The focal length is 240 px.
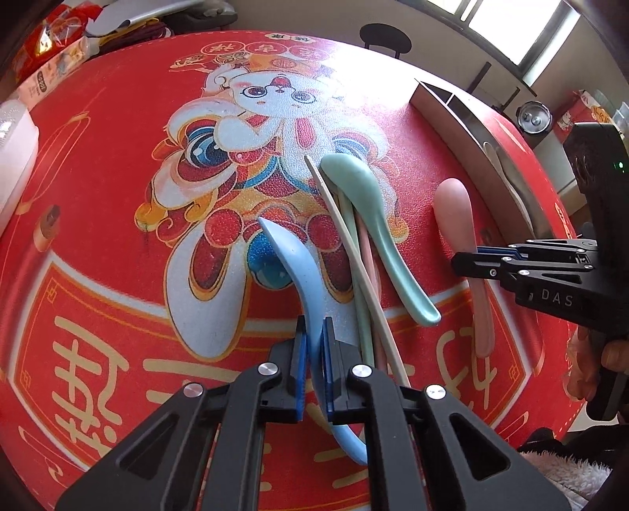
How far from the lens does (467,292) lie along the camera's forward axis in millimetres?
167

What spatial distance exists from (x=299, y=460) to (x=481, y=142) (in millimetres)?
419

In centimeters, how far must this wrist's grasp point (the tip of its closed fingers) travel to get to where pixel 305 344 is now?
3.5

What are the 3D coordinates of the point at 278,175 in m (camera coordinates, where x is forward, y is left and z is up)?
(0.168, 0.025, 0.063)

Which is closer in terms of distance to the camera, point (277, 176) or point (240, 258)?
point (240, 258)

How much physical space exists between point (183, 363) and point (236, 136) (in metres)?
0.174

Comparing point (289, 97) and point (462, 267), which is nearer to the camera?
point (462, 267)

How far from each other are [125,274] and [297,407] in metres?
0.127

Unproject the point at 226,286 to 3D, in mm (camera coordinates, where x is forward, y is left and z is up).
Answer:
(130, 48, -14)

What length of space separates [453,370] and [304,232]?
0.144m

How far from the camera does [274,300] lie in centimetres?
13.3

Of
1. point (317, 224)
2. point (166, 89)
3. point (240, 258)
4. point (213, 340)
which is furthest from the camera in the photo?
point (166, 89)

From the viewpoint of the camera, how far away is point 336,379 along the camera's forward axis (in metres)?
0.077

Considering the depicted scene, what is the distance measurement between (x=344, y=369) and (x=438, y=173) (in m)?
0.225

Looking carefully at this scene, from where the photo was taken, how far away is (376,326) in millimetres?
133

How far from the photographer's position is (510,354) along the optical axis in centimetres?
15.5

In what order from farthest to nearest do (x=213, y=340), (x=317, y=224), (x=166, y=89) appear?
(x=166, y=89), (x=317, y=224), (x=213, y=340)

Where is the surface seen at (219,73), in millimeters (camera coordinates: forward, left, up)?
(218, 116, 234)

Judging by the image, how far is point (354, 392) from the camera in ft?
0.234

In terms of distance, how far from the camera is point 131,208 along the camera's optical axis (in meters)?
0.133

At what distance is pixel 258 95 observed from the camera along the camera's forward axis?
0.208m

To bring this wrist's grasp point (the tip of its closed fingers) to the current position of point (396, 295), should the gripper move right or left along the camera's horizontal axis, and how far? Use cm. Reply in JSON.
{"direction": "right", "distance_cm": 5.6}

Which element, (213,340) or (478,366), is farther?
(478,366)

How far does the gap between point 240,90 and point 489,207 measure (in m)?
0.307

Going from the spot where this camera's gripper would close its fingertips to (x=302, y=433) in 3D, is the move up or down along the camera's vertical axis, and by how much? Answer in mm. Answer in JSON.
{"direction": "down", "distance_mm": 58}

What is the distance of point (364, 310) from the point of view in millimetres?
139

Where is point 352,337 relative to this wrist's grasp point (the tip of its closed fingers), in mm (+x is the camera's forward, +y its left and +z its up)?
(4, -23, -9)
